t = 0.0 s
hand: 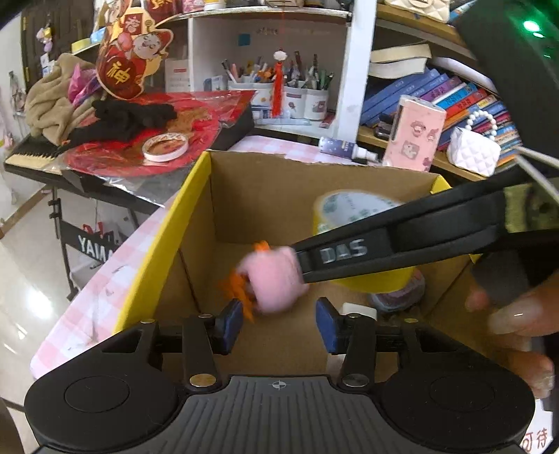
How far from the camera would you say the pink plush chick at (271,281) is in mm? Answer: 133 mm
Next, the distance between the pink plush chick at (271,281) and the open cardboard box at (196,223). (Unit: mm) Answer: 101 mm
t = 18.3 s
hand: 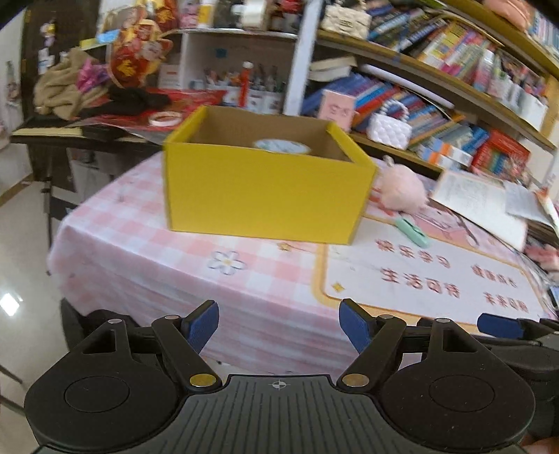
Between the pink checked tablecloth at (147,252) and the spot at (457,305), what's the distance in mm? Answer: 407 mm
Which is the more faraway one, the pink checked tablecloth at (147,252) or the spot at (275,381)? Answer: the pink checked tablecloth at (147,252)
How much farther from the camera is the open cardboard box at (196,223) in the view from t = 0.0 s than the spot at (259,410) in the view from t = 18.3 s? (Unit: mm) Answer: 154 mm
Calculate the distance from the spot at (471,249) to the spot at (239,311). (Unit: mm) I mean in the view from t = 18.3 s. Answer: 444 mm
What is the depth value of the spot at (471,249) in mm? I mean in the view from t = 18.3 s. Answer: 412 mm
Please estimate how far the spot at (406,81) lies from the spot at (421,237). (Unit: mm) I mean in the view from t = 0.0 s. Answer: 528 mm
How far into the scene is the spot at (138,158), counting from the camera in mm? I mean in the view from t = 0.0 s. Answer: 374 mm
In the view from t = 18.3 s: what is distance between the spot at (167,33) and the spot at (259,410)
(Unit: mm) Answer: 958 mm
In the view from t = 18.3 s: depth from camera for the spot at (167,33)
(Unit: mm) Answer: 579 mm
